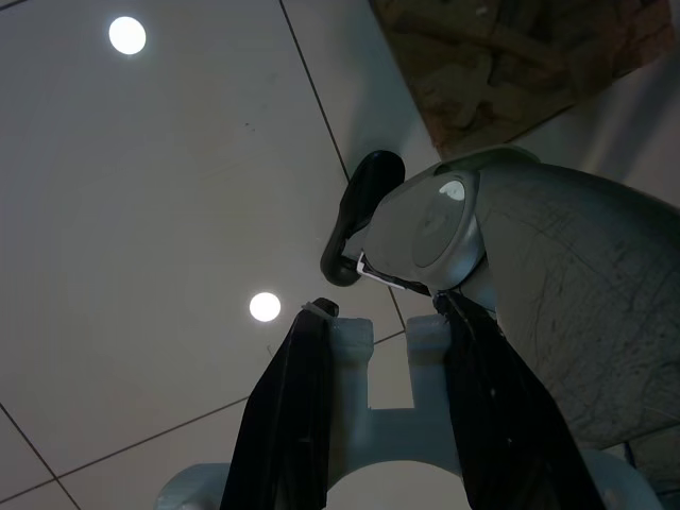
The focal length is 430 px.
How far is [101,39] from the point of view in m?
0.530

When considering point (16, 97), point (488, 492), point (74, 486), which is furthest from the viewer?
point (74, 486)

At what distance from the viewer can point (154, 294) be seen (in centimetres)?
61.1

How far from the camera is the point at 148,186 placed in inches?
22.67

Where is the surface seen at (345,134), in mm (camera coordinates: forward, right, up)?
(592, 4, 162)

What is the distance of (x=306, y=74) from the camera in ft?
1.854

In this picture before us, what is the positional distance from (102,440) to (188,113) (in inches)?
19.88

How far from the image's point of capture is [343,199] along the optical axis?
591mm

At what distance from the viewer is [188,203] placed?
1.924 ft

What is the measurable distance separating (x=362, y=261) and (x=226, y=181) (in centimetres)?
23.3

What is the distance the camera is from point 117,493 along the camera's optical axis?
683 millimetres

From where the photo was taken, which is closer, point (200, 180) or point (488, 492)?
point (488, 492)

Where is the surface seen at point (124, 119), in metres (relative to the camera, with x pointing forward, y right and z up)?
(0.553, -0.279, 0.172)

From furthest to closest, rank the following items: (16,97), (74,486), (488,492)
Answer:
(74,486)
(16,97)
(488,492)

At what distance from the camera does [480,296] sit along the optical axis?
0.223 m

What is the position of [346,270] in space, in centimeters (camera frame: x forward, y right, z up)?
(60.6, 0.6, -2.4)

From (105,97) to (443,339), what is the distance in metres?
0.596

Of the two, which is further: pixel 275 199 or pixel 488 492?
pixel 275 199

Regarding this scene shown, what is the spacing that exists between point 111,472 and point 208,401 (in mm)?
195

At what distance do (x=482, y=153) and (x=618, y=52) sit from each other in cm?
48.2

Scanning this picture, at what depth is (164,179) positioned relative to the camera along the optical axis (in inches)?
22.65

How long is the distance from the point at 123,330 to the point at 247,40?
43.3cm
